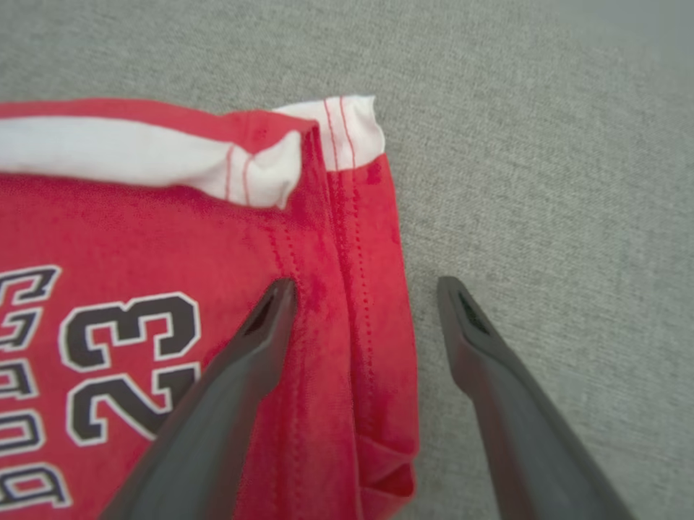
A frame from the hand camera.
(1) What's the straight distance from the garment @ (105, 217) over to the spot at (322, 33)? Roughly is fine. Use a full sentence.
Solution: The real-world distance between the garment @ (105, 217) and the spot at (322, 33) is approximately 9 cm.
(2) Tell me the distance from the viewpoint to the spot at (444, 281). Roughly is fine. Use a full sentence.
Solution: From the viewpoint of this photo, the spot at (444, 281) is 10 cm away.
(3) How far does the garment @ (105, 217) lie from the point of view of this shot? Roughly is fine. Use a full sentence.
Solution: The distance between the lens and the garment @ (105, 217) is 10 cm.
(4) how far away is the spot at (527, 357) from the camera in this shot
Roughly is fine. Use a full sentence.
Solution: The distance from the camera to the spot at (527, 357) is 10 cm.
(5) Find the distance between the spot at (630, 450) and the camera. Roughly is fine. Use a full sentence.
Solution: Relative to the camera, the spot at (630, 450) sits at a depth of 10 cm.
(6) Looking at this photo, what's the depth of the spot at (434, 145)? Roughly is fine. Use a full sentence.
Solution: Seen from the camera, the spot at (434, 145) lies at a depth of 12 cm.
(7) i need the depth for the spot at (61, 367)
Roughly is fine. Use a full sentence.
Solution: The range from the camera to the spot at (61, 367) is 9 cm.
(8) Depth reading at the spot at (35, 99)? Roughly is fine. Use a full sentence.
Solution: From the viewpoint of this photo, the spot at (35, 99) is 10 cm away.
